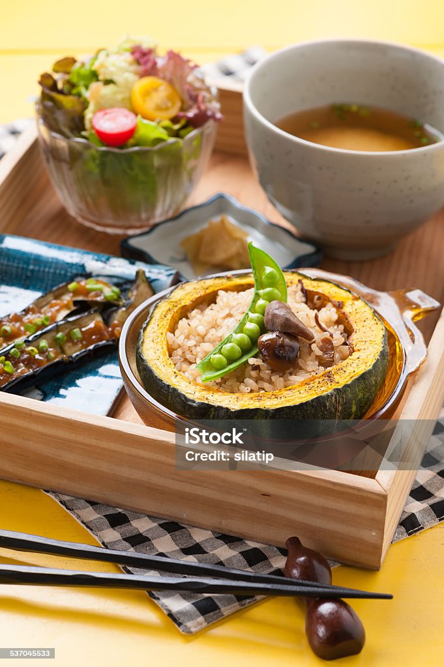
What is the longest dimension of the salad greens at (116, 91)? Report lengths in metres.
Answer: 0.106 m
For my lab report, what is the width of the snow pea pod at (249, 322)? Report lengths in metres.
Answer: 0.012 m
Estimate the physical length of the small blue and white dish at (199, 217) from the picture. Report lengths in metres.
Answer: 0.118 m
